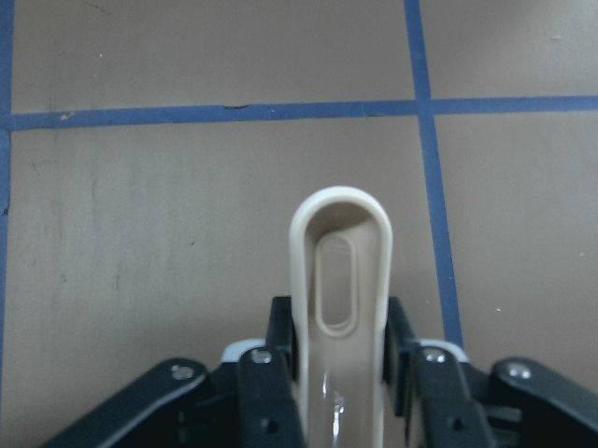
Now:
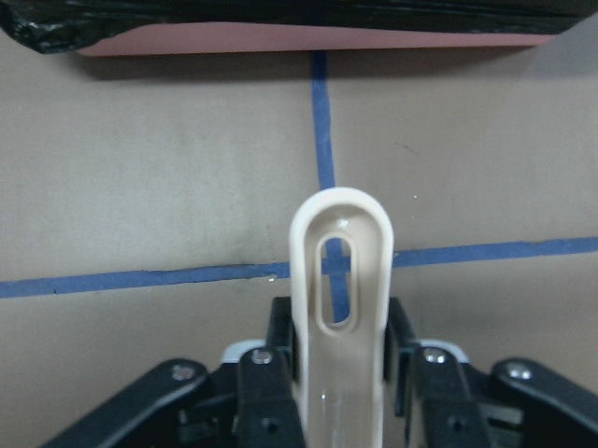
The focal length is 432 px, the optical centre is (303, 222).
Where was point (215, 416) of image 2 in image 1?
on the gripper
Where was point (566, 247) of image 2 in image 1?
[266, 115]
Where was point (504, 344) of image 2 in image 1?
[186, 214]
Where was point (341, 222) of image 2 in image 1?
moved
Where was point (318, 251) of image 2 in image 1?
moved
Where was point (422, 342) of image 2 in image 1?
on the gripper
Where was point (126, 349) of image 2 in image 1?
out of view
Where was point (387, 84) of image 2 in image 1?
out of view
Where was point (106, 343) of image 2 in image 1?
out of view
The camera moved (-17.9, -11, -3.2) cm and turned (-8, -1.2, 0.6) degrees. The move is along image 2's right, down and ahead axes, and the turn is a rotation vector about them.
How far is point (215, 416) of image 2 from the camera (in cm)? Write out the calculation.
Same point in image 1: it moves with the camera, so can't triangulate
Depth ≈ 10.3 cm
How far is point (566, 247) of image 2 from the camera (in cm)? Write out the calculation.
Same point in image 1: (266, 115)
Lens distortion: small
With the camera's turn undone = (266, 115) rotated by (8, 1.2, -0.6) degrees = (272, 49)
Shift in x = 272 − 566 = -294 px
Pixels from centre = 272 − 303 = -31 px
Depth = (focal length × move right − pixels from centre × move ahead) ÷ shift = (432 × (-17.9) − (-31) × (-3.2)) ÷ (-294) = (-7732.8 − 99.2) ÷ (-294) = -7832 ÷ (-294) = 26.6 cm
